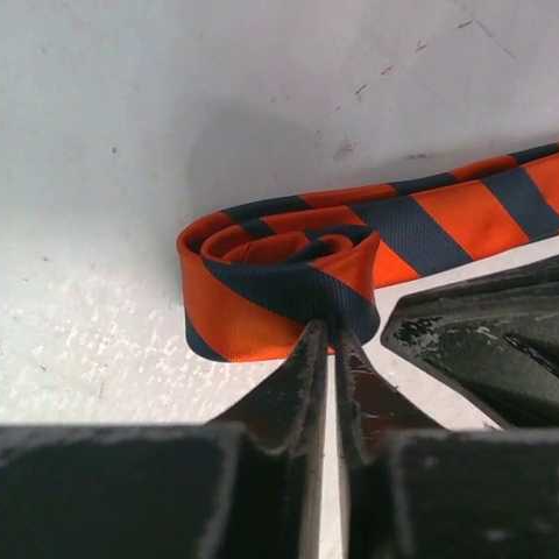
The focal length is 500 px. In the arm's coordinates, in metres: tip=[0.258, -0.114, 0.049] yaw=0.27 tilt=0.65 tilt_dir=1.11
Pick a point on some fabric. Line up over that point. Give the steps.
Fabric: at (290, 256)
Going straight down, the gripper lands at: (277, 288)
Offset right in the picture ≈ -0.004 m
Offset up in the picture ≈ 0.022 m
Picture right, in the arm's axes = (cos(yaw), sin(yaw)) = (cos(0.27), sin(0.27)) = (0.964, 0.267)
Picture up, in the arm's axes = (-sin(yaw), cos(yaw)) = (-0.267, 0.964)
Move = offset right × picture right + offset up × picture up = -0.004 × (0.964, 0.267) + 0.022 × (-0.267, 0.964) = (-0.010, 0.020) m
New position = tip + move = (0.258, -0.114) + (-0.010, 0.020) = (0.248, -0.094) m
Length of the move = √((-0.010)² + 0.020²) = 0.022 m
Lined up already (within 0.02 m)? 0.022 ≥ 0.02, so no
